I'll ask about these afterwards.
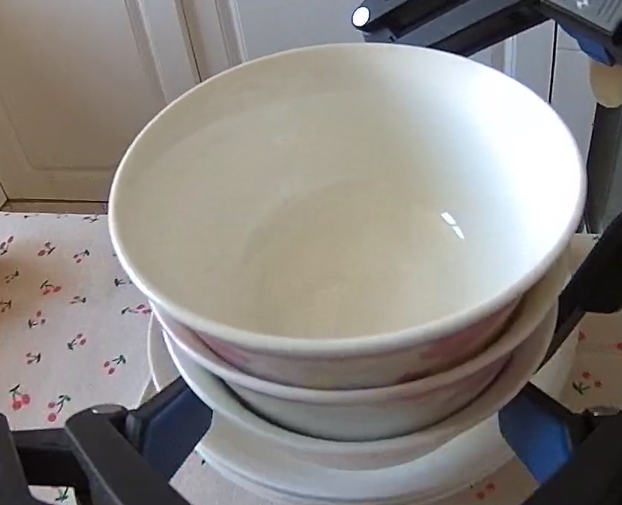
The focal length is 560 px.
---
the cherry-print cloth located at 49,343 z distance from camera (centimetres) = 29.8
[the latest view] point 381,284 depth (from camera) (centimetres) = 14.3
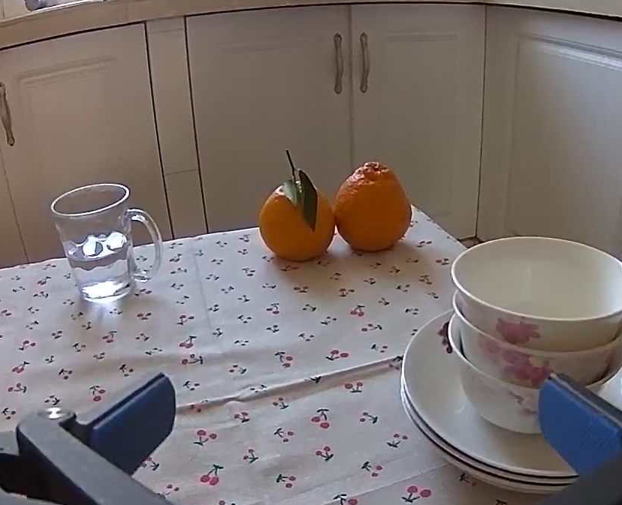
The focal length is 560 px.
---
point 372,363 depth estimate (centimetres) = 42.5
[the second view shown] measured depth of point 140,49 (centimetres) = 111.6
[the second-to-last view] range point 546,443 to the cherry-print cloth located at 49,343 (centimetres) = 27.9
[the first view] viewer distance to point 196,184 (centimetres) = 14.0
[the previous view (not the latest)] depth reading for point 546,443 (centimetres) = 10.6
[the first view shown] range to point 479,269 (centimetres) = 13.9
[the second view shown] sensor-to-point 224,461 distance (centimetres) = 33.9
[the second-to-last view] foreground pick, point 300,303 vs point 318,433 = point 318,433
